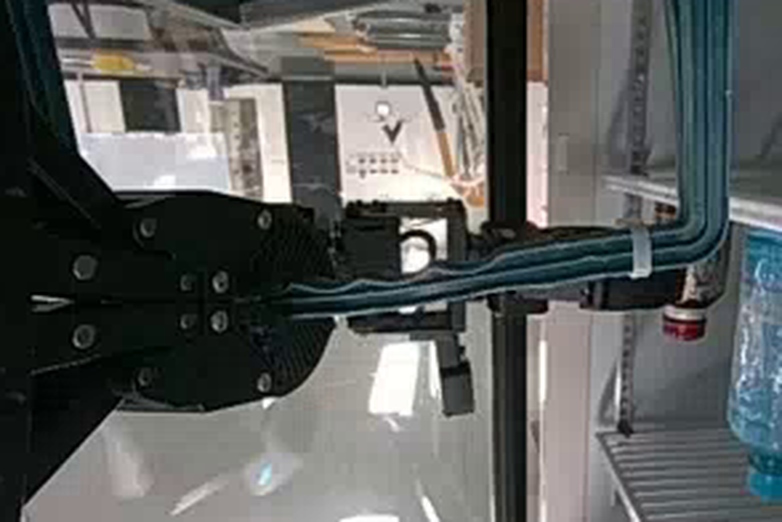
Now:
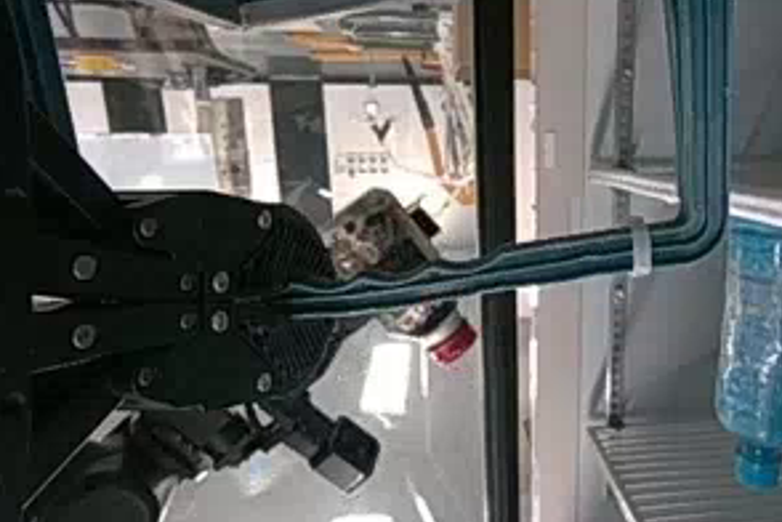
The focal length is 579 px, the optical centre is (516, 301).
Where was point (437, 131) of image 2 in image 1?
[448, 132]
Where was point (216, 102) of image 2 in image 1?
[229, 102]
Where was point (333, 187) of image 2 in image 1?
[344, 187]
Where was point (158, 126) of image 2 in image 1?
[172, 126]
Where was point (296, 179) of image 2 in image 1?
[306, 179]
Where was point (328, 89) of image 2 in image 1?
[340, 89]
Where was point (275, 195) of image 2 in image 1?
[285, 195]
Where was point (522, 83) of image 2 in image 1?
[535, 85]
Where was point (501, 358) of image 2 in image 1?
[510, 361]
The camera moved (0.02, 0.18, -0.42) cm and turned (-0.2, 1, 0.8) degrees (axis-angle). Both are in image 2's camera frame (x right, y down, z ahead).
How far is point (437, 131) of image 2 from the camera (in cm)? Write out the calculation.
Match in image 1: (448, 132)
Lens distortion: small
Corrected for the turn = (448, 132) rotated by (0.2, -1, -0.8) degrees = (435, 130)
Parallax in x = 435 - 437 = -2 px, too small to triangulate
Depth by eye ~ 60.5 cm
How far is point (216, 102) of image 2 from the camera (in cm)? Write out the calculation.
Match in image 1: (229, 102)
Lens distortion: small
Corrected for the turn = (229, 102) rotated by (0.2, -1, -0.8) degrees = (213, 102)
Parallax in x = 213 - 216 = -3 px, too small to triangulate
Depth by eye ~ 55.9 cm
